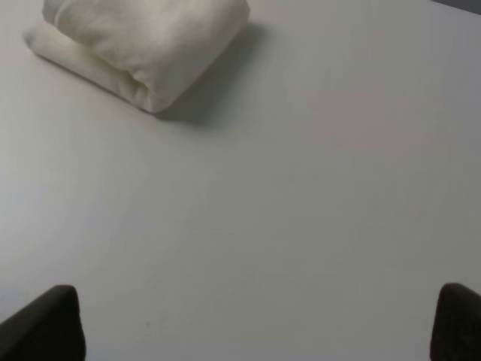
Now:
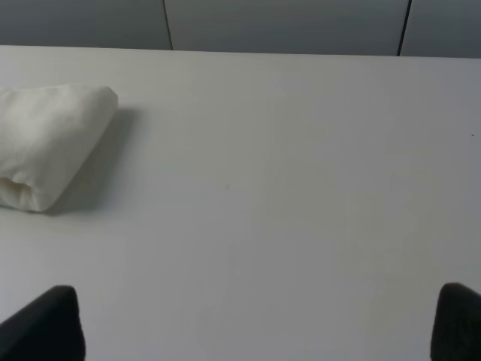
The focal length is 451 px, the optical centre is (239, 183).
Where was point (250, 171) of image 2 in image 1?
[366, 129]
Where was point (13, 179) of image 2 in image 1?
[134, 76]
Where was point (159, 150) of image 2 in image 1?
[277, 79]
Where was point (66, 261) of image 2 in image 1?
[165, 169]
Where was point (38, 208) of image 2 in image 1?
[150, 109]
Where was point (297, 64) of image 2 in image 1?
[454, 16]
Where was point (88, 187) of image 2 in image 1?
[199, 100]
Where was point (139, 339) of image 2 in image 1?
[215, 266]
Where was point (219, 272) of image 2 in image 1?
[305, 226]
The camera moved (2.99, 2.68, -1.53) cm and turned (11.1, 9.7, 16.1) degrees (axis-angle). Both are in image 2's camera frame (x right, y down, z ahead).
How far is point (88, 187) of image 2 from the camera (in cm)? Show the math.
In image 1: (199, 100)
Lens distortion: small
Without the rotation = (199, 100) rotated by (-11.1, -9.7, -16.1) degrees = (112, 212)
Disparity in y = 212 - 187 = 25 px
Pixels from centre = 212 - 183 = 29 px
Depth = (focal length · move down - pixels from centre · move ahead) / disparity = (451 · 2.68 - 29 · (-1.53)) / 25 = (1208.68 - (-44.37)) / 25 = 1253.05 / 25 = 50.1 cm
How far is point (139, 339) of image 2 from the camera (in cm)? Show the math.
In image 1: (215, 266)
Lens distortion: small
Without the rotation = (215, 266) rotated by (-11.1, -9.7, -16.1) degrees = (173, 378)
Disparity in y = 378 - 339 = 39 px
Pixels from centre = 378 - 183 = 195 px
Depth = (focal length · move down - pixels from centre · move ahead) / disparity = (451 · 2.68 - 195 · (-1.53)) / 39 = (1208.68 - (-298.35)) / 39 = 1507.03 / 39 = 38.6 cm
